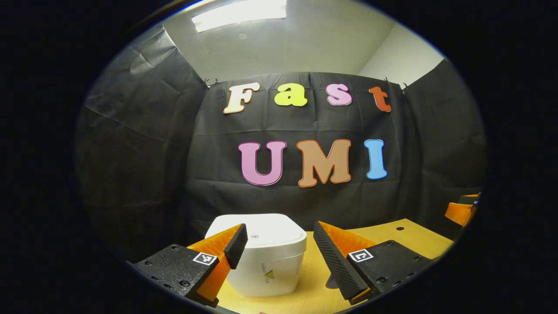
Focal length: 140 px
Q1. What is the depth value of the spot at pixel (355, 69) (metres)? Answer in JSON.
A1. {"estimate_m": 1.57}

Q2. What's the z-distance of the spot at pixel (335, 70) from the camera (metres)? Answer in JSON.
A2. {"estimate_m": 1.70}

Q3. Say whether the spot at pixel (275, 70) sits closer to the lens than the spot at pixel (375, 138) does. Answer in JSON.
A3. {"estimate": false}

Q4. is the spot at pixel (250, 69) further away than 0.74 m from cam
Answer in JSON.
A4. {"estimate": true}

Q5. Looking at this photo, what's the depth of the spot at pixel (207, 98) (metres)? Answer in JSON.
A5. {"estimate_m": 0.97}

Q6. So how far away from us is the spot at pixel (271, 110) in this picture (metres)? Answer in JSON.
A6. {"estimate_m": 0.85}

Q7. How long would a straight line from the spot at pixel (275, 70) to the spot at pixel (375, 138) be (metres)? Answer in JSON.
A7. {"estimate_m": 1.92}

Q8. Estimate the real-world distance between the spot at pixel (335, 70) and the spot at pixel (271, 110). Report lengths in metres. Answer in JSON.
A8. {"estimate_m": 1.82}

